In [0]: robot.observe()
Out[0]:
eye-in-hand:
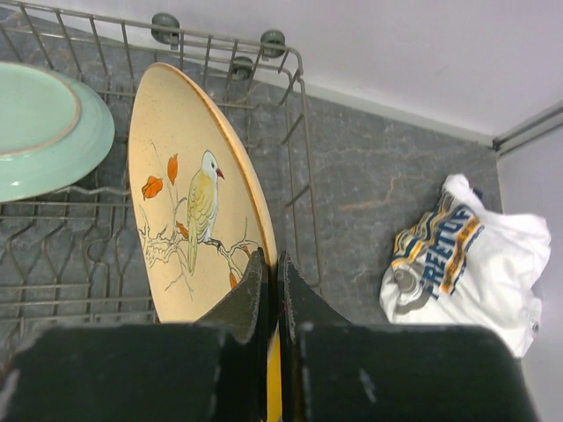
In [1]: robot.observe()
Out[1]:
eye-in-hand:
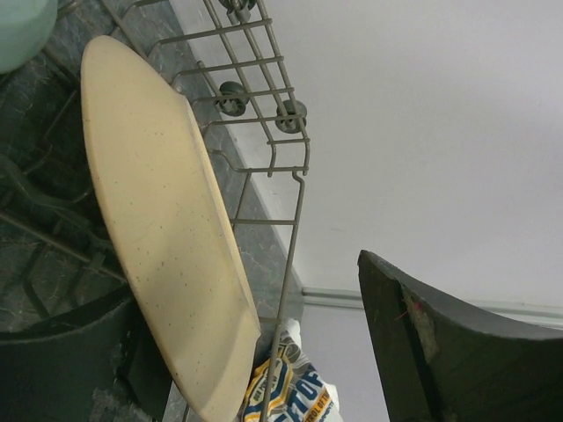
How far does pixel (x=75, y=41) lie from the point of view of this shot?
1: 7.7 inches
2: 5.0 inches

1: 7.7 inches

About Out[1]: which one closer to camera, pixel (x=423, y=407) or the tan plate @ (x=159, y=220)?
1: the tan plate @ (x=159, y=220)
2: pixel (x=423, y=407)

2: pixel (x=423, y=407)

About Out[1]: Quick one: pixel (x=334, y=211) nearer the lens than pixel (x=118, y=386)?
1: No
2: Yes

1: No

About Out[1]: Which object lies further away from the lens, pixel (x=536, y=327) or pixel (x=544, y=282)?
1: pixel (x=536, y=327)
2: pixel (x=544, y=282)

2: pixel (x=544, y=282)

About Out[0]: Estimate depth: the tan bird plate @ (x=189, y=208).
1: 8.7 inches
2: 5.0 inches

1: 8.7 inches

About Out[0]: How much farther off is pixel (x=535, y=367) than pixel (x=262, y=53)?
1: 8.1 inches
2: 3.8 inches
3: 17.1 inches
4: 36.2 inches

2: 3.8 inches

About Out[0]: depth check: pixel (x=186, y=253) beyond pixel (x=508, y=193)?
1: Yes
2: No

2: No

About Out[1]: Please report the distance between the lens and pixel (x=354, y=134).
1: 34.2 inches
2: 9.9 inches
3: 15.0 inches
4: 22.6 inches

3: 15.0 inches

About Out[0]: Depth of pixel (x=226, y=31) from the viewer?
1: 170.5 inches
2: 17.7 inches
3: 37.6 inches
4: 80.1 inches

2: 17.7 inches

